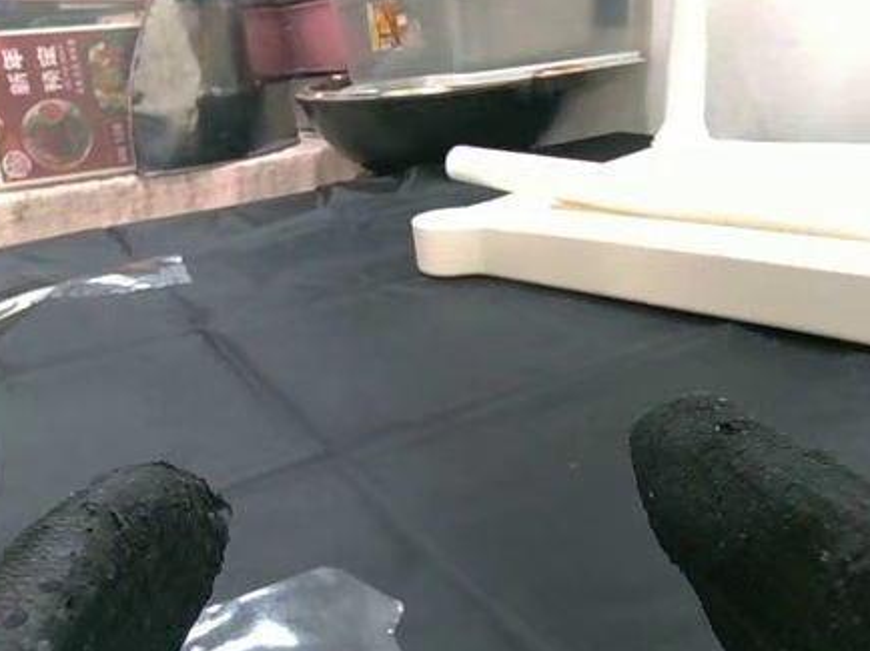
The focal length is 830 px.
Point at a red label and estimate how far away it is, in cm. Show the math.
Pixel: (51, 85)
Edge pixels: (49, 31), (59, 179)
Size in pixels = √((59 - 49)² + (179 - 31)²) = 148 px
True size ≈ 18.5 cm
Distance = focal length · true size / size in pixels = 830 · 18.5 / 148 = 103.8 cm
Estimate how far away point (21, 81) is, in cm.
106.0
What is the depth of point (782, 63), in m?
0.851
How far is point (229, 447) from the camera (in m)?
0.361
